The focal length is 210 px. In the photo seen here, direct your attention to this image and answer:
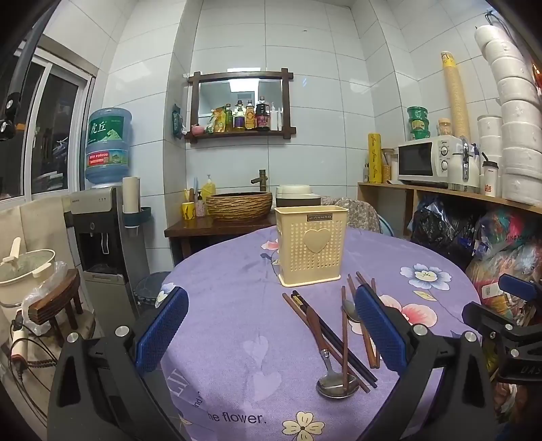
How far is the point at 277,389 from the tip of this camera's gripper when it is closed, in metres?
0.151

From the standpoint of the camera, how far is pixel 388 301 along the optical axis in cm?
32.6

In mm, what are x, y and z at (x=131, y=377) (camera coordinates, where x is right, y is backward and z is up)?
(-43, -40, -46)

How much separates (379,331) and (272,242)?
2.042 ft

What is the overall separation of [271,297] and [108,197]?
82.2cm

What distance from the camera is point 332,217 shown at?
1.283ft

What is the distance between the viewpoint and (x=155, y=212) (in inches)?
39.55

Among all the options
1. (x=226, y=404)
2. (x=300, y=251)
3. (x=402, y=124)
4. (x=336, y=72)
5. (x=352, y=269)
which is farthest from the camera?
(x=336, y=72)

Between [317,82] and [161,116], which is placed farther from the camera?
[317,82]

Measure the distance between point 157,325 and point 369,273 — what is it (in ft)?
1.542

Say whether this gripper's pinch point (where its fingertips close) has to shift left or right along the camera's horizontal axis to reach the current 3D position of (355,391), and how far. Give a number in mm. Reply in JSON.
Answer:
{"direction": "right", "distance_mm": 89}

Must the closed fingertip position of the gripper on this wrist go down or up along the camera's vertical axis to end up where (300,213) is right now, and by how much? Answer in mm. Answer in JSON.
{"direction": "up", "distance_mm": 60}

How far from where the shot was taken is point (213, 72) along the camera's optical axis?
1.204m

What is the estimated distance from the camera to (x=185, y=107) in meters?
1.210

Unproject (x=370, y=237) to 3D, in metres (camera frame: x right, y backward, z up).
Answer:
(0.361, -0.700, -0.035)

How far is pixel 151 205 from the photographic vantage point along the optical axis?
0.994 m

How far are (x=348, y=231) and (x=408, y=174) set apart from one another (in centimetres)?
66.4

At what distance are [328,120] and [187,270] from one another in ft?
4.672

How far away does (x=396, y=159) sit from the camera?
1.136m

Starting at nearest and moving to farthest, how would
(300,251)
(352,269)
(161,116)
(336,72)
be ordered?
(300,251), (352,269), (161,116), (336,72)

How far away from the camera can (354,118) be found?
1.386 metres

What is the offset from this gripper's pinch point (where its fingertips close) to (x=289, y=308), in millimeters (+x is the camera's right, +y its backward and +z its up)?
(30, -207, -104)

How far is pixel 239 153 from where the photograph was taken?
4.501 ft

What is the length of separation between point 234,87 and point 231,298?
4.855 ft

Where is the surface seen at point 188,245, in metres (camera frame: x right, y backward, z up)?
(-0.432, -1.018, -0.094)

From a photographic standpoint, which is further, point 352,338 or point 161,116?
point 161,116
